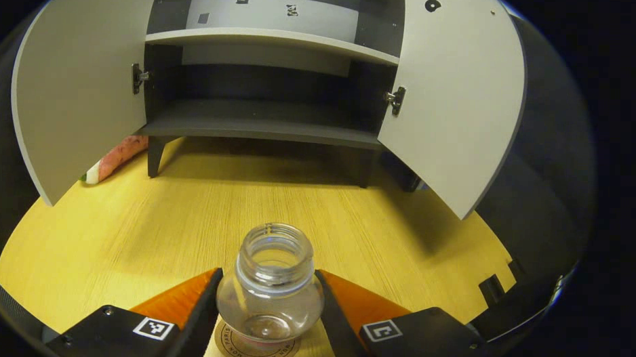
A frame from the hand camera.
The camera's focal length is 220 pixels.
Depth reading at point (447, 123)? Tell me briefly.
About 24.8 cm from the camera.
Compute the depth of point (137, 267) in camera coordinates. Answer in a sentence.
That's 17.3 cm.
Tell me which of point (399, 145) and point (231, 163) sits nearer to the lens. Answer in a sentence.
It looks like point (399, 145) is nearer.
